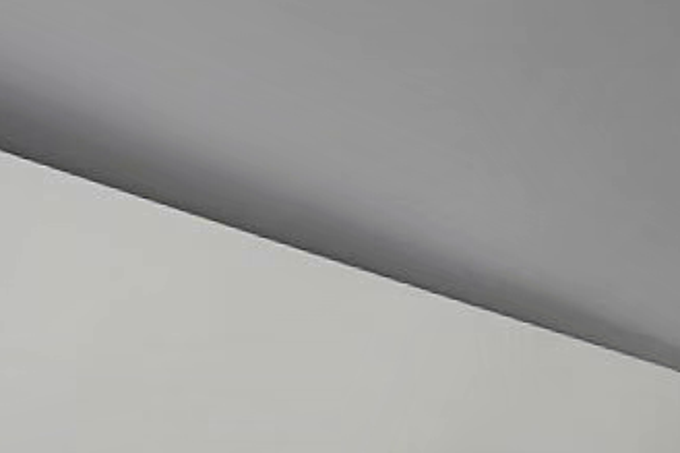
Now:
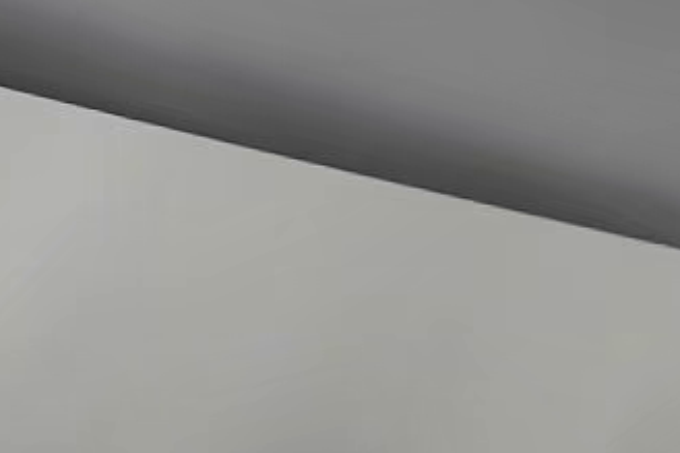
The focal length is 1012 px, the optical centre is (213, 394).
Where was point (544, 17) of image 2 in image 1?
[485, 165]
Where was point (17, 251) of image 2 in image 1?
[65, 294]
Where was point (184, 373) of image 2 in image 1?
[202, 397]
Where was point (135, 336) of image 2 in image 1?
[163, 366]
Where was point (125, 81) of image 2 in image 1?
[143, 171]
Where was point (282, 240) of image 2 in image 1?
[279, 305]
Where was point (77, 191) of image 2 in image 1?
[115, 253]
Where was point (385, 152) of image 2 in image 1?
[351, 247]
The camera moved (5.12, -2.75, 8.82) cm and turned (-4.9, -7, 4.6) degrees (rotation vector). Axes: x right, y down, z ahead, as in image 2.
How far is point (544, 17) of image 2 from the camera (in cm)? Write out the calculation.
Match in image 1: (485, 165)
Lens distortion: small
With the camera's turn undone = (485, 165) rotated by (4.9, 7, -4.6) degrees = (607, 32)
Disparity in x = 607 - 544 = 63 px
Pixels from centre = 607 - 213 = 394 px
Depth = (focal length * move right - pixels from centre * move ahead) / disparity = (1012 * 5.12 - 394 * 8.82) / 63 = (5181.44 - 3475.08) / 63 = 1706.36 / 63 = 27.1 cm
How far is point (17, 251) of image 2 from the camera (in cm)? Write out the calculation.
Match in image 1: (65, 294)
Lens distortion: small
With the camera's turn undone = (65, 294) rotated by (4.9, 7, -4.6) degrees = (178, 215)
Disparity in x = 178 - 17 = 161 px
Pixels from centre = 178 - 213 = -35 px
Depth = (focal length * move right - pixels from centre * move ahead) / disparity = (1012 * 5.12 - (-35) * 8.82) / 161 = (5181.44 - (-308.7)) / 161 = 5490.14 / 161 = 34.1 cm
